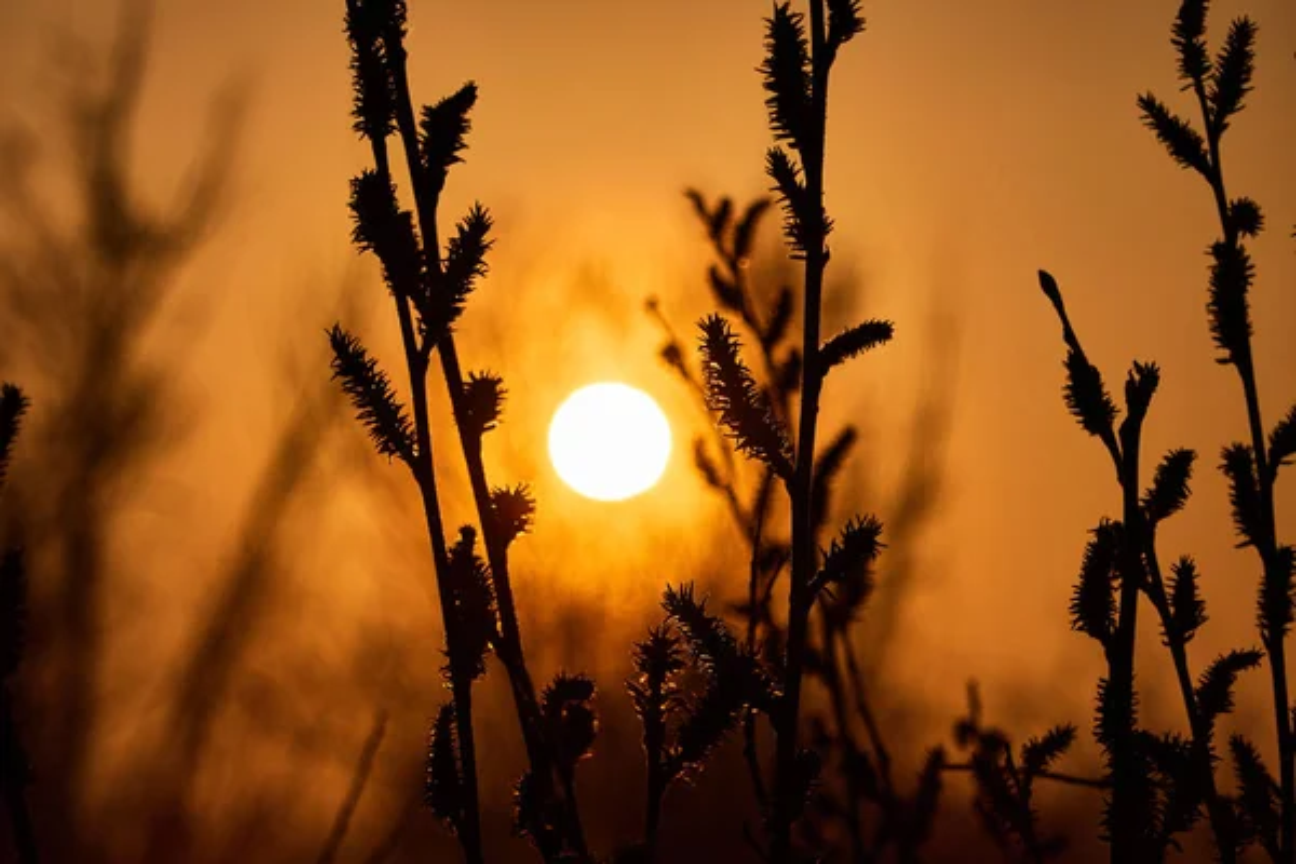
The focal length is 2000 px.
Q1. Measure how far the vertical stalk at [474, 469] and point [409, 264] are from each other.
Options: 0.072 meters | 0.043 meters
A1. 0.072 meters

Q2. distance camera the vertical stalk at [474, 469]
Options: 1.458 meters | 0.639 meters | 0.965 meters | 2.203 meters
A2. 0.639 meters

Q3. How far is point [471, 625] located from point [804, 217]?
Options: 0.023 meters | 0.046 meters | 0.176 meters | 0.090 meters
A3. 0.176 meters

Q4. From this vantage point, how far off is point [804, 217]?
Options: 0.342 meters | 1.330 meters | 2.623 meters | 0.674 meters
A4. 0.674 meters

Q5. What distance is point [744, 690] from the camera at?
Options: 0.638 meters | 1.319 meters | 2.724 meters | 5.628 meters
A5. 0.638 meters

